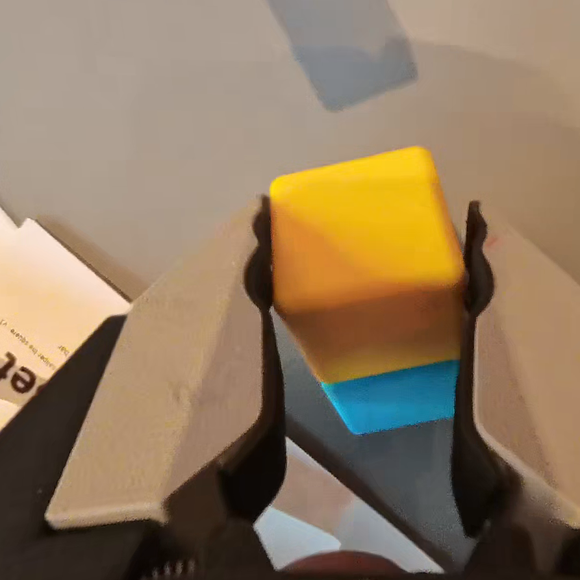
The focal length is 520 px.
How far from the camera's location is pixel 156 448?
0.075 meters

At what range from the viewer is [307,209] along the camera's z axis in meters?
0.124

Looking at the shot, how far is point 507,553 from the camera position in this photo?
0.187ft

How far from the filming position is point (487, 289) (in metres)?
0.096
